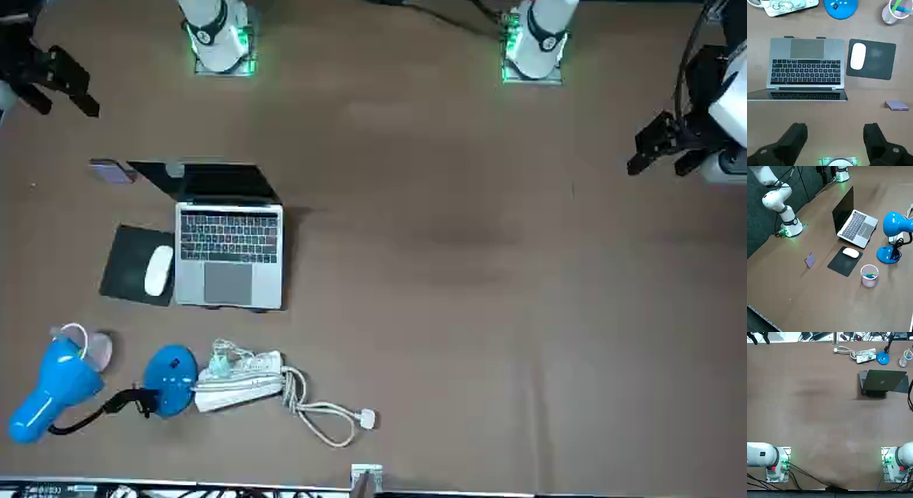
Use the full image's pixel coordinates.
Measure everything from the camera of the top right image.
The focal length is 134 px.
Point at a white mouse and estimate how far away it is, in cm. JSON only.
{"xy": [857, 57], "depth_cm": 57.3}
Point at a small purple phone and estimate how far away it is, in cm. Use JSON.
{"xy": [897, 105], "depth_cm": 57.1}
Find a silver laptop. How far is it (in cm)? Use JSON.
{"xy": [807, 67], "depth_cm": 53.7}
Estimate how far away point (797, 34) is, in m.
0.576
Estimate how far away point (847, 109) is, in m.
0.642
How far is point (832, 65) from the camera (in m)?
0.541
